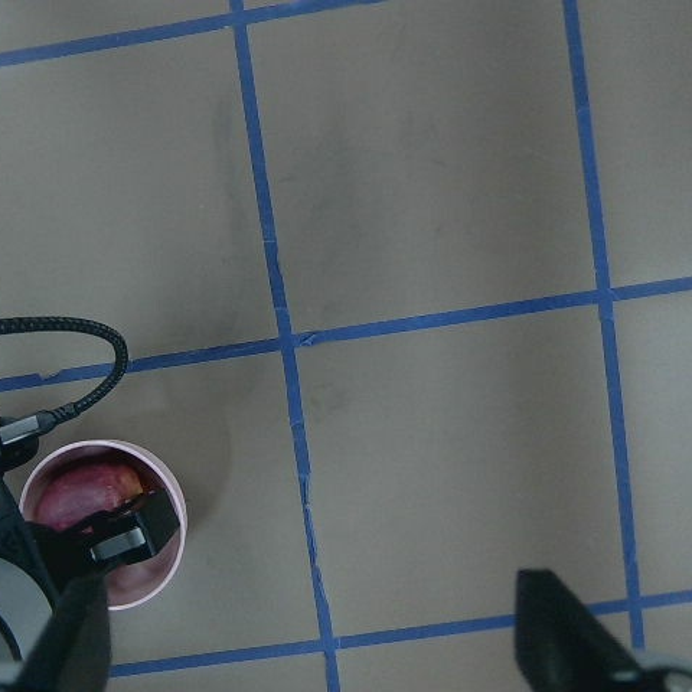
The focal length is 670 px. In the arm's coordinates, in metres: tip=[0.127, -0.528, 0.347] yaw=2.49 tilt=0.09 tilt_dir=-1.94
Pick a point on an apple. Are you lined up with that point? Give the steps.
Apple: at (92, 486)
Where the gripper would land: (290, 414)
Gap right in the image ≈ -0.138 m
Gap up in the image ≈ -0.041 m
Image right, in the arm's axes = (cos(yaw), sin(yaw)) = (cos(2.49), sin(2.49)) = (-0.795, 0.606)
Image up, in the arm's axes = (-sin(yaw), cos(yaw)) = (-0.606, -0.795)
Move = gap right × image right + gap up × image up = -0.138 × (-0.795, 0.606) + (-0.041) × (-0.606, -0.795) = (0.135, -0.051) m
Target = tip + move = (0.127, -0.528) + (0.135, -0.051) = (0.262, -0.579) m
Distance to move = √(0.135² + (-0.051)²) = 0.144 m
Lined up (within 0.02 m)? 0.144 ≥ 0.02, so no
